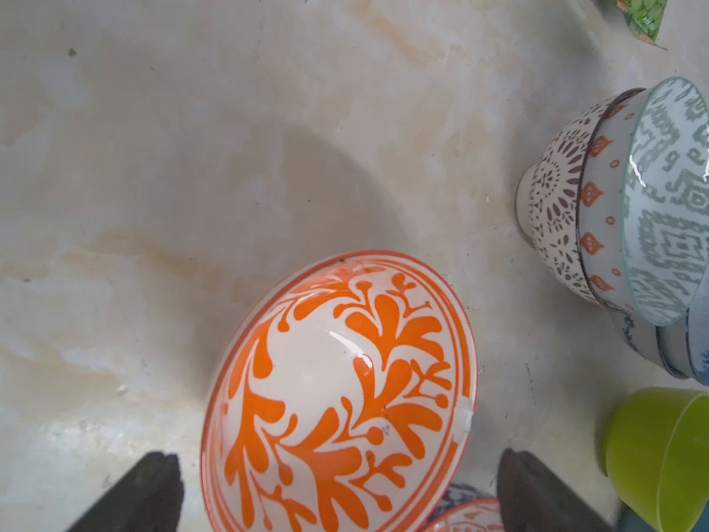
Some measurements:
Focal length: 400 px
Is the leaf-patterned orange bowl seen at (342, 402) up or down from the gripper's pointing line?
down
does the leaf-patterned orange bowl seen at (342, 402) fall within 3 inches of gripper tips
no
